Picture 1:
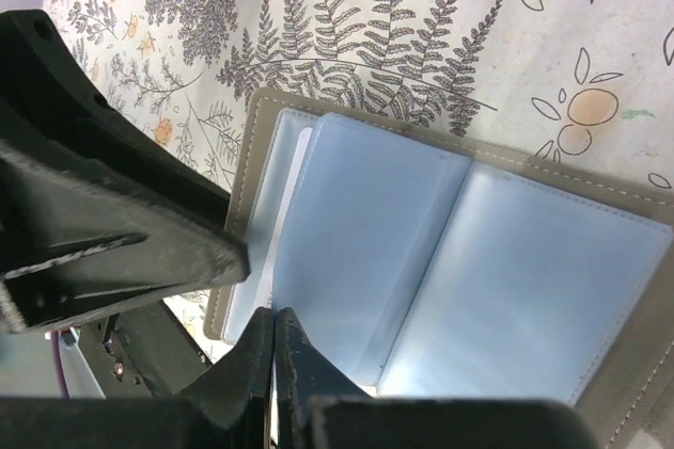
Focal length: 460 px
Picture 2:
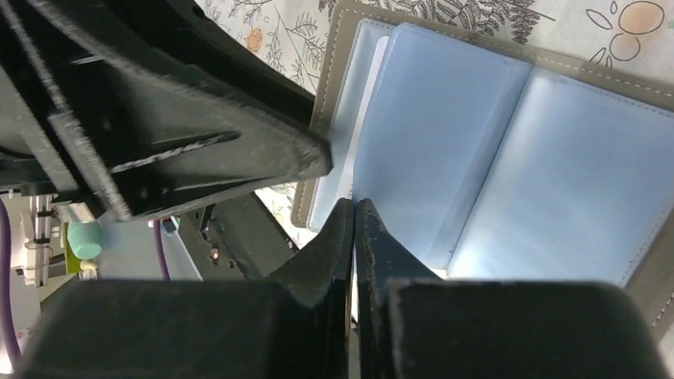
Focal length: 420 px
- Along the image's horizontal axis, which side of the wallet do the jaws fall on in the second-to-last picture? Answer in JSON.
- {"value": "left"}
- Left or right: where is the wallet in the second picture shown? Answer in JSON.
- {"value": "right"}
